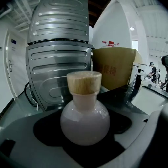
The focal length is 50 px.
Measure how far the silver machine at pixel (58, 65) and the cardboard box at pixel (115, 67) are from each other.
48.3 centimeters

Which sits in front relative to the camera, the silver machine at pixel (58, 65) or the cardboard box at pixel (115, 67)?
the silver machine

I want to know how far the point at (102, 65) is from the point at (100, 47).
106.5 centimeters

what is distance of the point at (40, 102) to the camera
33.6 centimeters

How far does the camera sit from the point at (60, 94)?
39.1 centimeters

